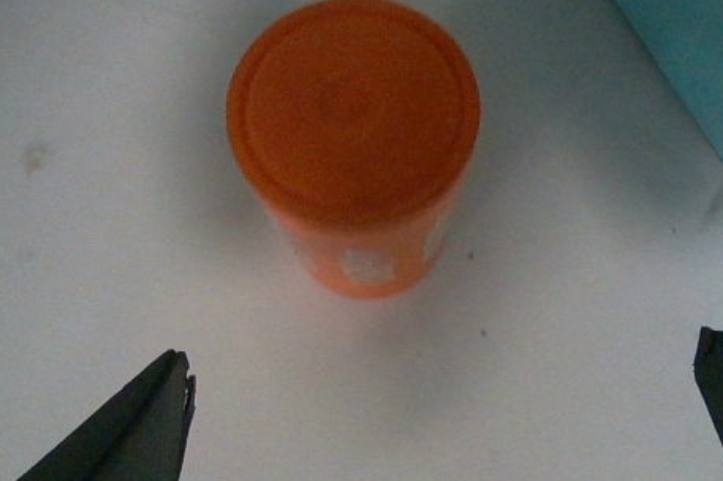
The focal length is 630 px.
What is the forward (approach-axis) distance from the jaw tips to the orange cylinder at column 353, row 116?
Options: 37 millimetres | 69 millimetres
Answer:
37 millimetres
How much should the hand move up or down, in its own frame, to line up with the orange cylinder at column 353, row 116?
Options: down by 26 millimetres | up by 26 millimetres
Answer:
up by 26 millimetres
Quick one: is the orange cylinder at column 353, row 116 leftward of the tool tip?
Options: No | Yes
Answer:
Yes
